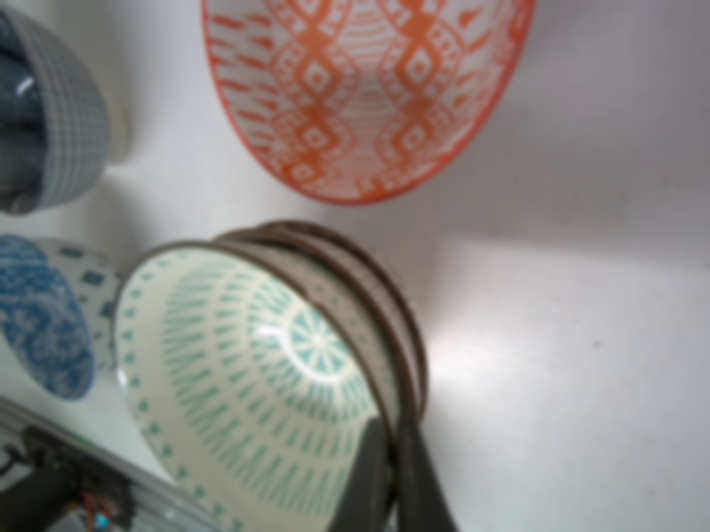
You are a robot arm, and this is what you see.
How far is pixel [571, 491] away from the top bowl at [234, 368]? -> 19.1 centimetres
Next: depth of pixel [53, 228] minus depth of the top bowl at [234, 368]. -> 15.1 centimetres
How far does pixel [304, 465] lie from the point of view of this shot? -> 13.4 centimetres
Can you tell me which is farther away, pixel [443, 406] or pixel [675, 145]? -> Pixel [443, 406]
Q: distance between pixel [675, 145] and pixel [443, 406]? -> 15.9 centimetres
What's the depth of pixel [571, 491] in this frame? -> 15.5 centimetres
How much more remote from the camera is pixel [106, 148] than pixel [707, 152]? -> 10.5 centimetres
